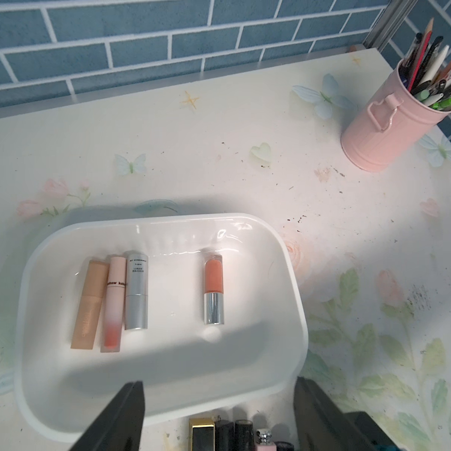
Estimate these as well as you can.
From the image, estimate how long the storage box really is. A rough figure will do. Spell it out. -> Ten inches
